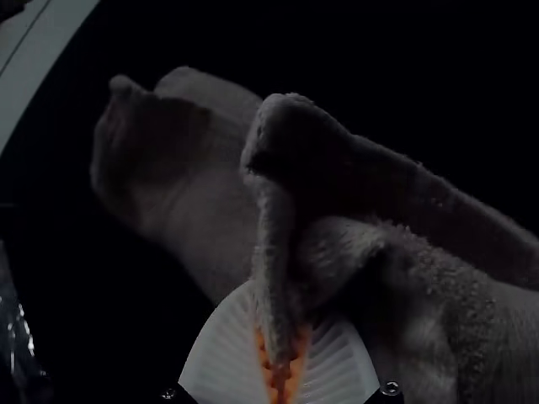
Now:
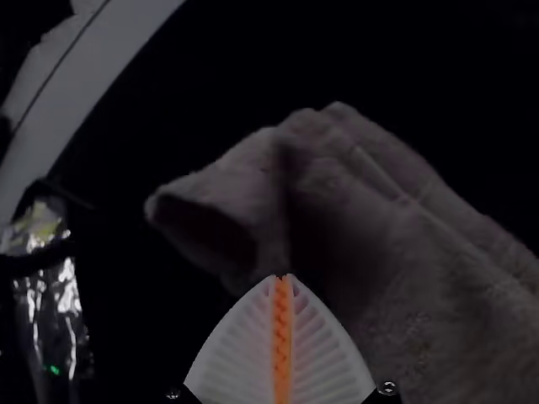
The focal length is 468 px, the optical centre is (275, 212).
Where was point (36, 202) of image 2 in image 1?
out of view
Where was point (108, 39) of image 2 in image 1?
[20, 79]
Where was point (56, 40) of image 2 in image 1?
out of view
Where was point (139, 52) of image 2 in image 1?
[46, 80]
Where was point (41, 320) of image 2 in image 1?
out of view
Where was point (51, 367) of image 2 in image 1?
out of view
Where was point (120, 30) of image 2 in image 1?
[30, 69]
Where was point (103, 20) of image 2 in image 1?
[15, 65]
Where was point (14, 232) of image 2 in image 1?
out of view
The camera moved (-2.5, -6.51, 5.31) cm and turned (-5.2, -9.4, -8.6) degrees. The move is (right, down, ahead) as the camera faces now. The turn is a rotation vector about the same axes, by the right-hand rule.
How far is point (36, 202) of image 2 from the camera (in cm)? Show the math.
Same point in image 1: out of view, so can't triangulate
Depth by eye ≈ 41.0 cm
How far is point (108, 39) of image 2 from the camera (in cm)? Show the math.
Same point in image 1: (20, 79)
Lens distortion: too large to triangulate
Depth by eye ≈ 49.5 cm
